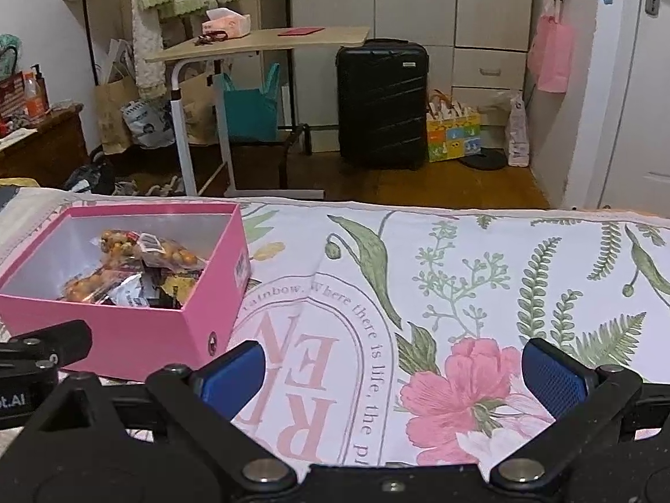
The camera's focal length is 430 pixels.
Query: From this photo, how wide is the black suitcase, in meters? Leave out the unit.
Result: 0.353
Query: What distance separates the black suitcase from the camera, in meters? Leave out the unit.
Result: 1.579
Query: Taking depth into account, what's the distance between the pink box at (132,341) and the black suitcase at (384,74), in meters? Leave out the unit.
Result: 1.459
